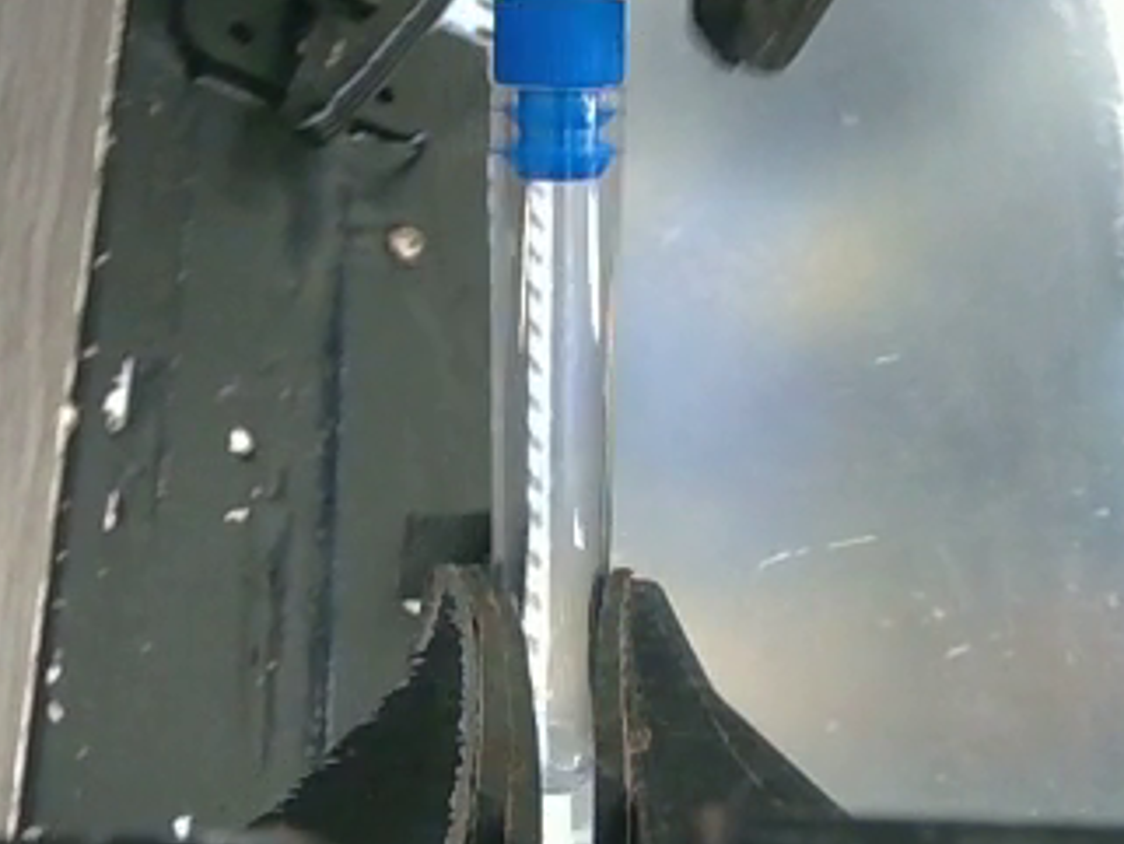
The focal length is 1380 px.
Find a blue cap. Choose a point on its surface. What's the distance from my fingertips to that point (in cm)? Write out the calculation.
Where the fingertips would meet: pixel (560, 600), depth ≈ 14.9 cm
Blue cap: pixel (562, 40), depth ≈ 12.6 cm
Ahead = object depth - fingertip depth = 12.6 - 14.9 = -2.3 cm
Right of the fingertips ≈ 0.1 cm
Down from the fingertips ≈ -5.4 cm
Straight-line distance = sqrt(ahead^2 + right^2 + down^2) = sqrt((-2.3)^2 + 0.1^2 + (-5.4)^2) = 5.9 cm
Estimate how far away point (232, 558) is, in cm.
29.7
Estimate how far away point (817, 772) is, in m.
0.39
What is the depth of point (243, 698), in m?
0.29
